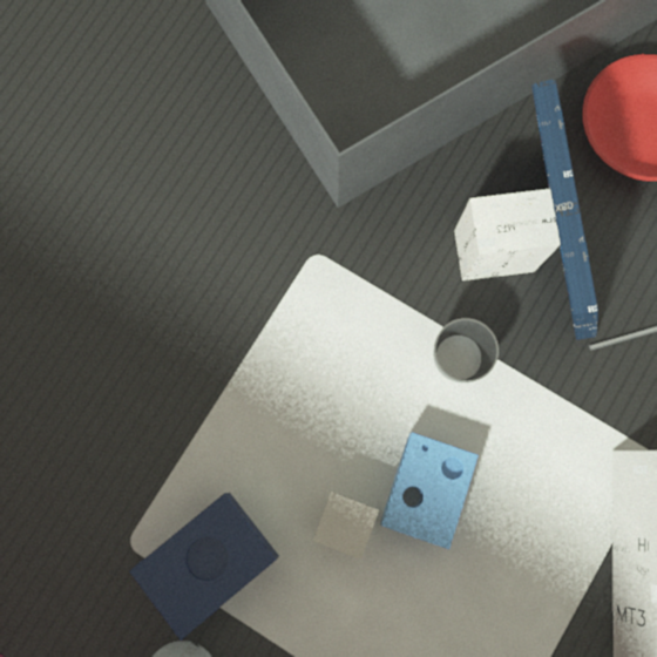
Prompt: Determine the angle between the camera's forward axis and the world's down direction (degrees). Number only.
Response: 10

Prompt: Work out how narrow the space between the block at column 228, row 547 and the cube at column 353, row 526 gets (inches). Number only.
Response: 1

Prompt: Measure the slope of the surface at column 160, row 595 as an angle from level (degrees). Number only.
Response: 0

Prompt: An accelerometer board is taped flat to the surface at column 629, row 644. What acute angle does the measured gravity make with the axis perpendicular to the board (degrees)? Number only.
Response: 65

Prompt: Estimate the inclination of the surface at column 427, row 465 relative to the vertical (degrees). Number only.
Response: 90

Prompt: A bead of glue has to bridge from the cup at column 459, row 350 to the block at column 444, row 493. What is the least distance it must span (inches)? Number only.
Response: 2

